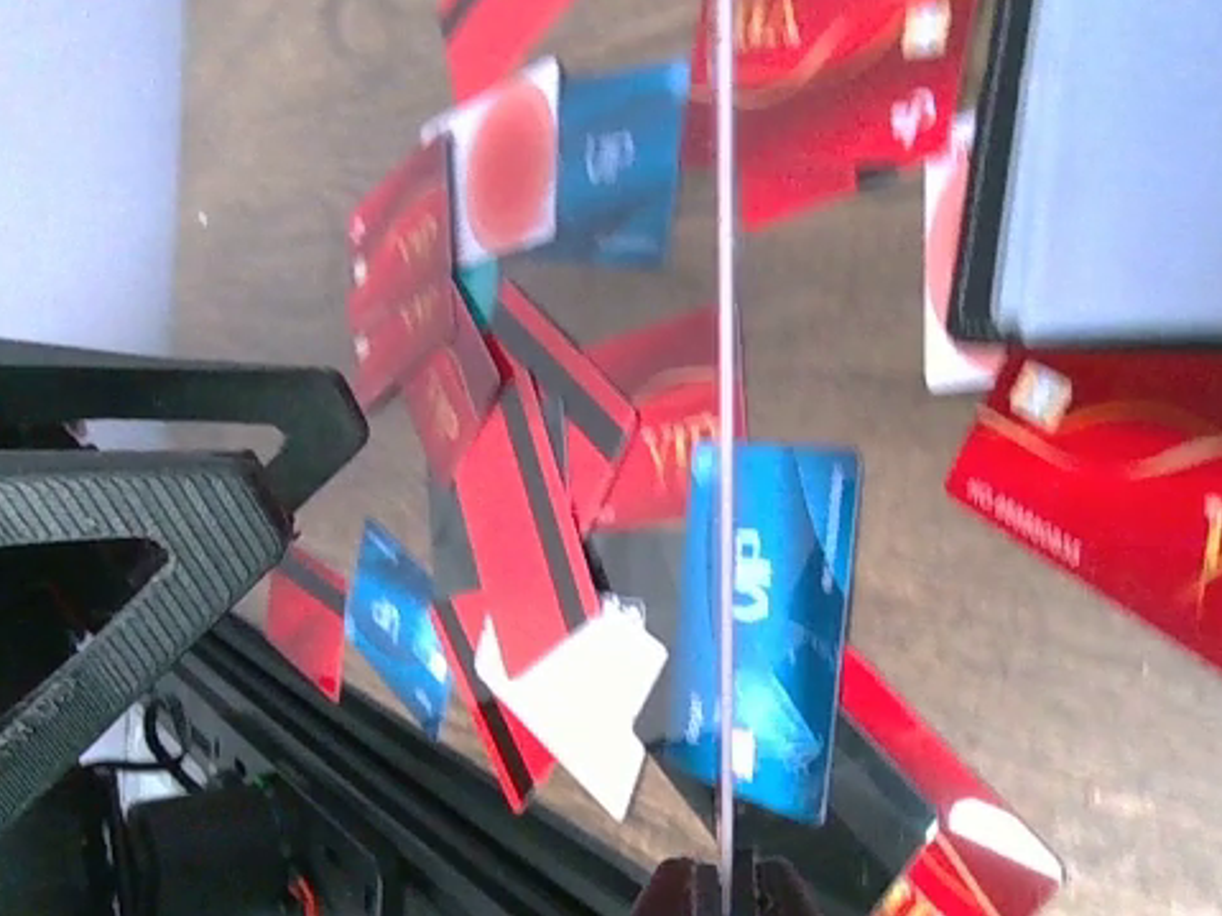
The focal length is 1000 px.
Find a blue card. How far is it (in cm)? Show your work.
Position in the image: (391, 623)
Edges: (370, 521), (411, 713)
Size in pixels = sqrt((411 - 370)^2 + (713 - 521)^2) = 196 px
True size: about 7.9 cm
Distance = focal length * true size / size in pixels = 1000 * 7.9 / 196 = 40.3 cm
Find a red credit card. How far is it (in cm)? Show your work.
Position in the image: (307, 590)
Edges: (302, 673), (307, 551)
Size in pixels = sqrt((307 - 302)^2 + (673 - 551)^2) = 122 px
True size: about 5.6 cm
Distance = focal length * true size / size in pixels = 1000 * 5.6 / 122 = 45.9 cm
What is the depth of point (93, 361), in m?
0.17
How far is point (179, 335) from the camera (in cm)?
58.3
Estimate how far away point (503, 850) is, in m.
0.33
